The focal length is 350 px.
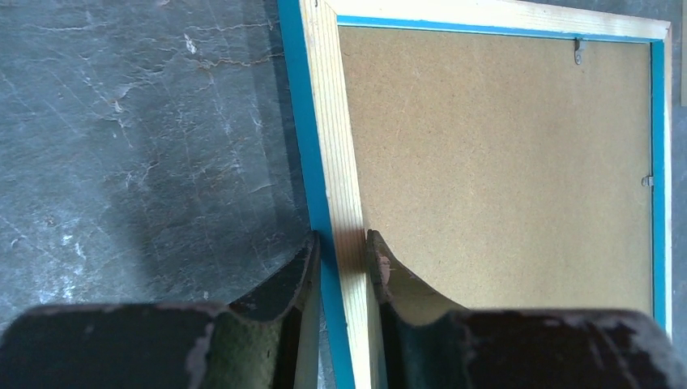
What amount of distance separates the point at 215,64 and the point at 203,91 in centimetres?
1.1

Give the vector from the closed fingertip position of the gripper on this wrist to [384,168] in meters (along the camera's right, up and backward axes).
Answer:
(0.018, 0.031, -0.010)

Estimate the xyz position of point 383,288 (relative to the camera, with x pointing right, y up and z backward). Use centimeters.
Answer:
(0.8, -2.3, -8.6)

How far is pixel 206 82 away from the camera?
0.128 m

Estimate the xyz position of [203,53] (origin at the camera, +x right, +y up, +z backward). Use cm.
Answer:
(-5.3, 5.2, -12.7)

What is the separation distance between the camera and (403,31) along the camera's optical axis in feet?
0.524

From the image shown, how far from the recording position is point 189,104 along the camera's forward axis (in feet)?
0.411

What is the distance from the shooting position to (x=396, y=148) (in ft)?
0.531

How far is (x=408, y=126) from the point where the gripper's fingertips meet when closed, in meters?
0.061

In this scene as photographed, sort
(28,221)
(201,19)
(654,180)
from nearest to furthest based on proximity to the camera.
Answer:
(28,221), (201,19), (654,180)

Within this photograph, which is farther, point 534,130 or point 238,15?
point 534,130

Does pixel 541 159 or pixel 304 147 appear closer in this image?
pixel 304 147

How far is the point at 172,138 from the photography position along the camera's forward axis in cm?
12.3

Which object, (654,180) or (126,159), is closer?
(126,159)

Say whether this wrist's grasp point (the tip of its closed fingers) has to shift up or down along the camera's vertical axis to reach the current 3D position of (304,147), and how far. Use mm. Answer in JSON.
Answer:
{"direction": "up", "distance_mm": 38}

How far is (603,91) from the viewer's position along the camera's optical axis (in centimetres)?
25.4

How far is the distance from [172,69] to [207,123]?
0.84 inches

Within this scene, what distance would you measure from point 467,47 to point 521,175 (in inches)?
3.25

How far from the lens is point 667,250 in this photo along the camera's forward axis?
1.039ft

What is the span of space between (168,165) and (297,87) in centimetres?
5.6

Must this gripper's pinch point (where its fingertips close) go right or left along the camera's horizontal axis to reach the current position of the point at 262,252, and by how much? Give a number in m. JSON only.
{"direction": "left", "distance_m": 0.033}

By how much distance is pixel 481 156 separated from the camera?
19.1 centimetres

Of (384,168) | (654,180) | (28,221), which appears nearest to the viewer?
(28,221)

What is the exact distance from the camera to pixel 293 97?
0.468ft

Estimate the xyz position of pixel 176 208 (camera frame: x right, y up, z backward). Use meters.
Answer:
(-0.062, -0.005, -0.125)

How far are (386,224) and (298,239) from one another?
0.041m

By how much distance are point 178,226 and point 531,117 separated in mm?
201
